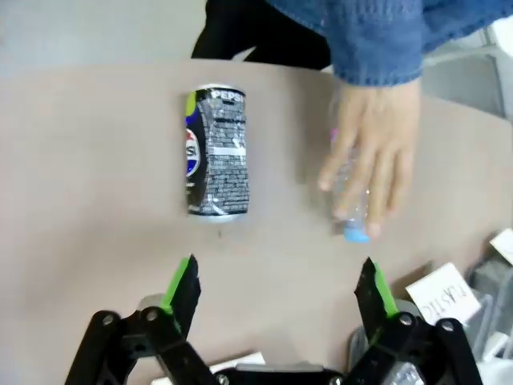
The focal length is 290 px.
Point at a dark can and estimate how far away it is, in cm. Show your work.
Location: (218, 186)
Edge pixels: (215, 84), (218, 220)
Size in pixels = sqrt((218 - 215)**2 + (220 - 84)**2) = 136 px
Physical size ~ 11.1 cm
Depth = focal length * physical size / size in pixels = 290 * 11.1 / 136 = 23.7 cm
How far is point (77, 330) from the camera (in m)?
0.232
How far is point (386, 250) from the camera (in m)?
0.384
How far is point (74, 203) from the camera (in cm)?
22.9
